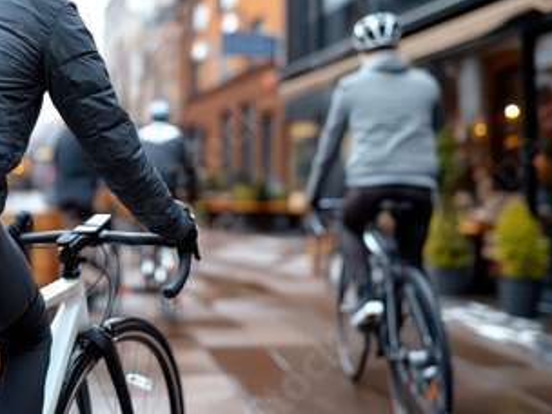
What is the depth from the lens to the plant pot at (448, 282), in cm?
645.3
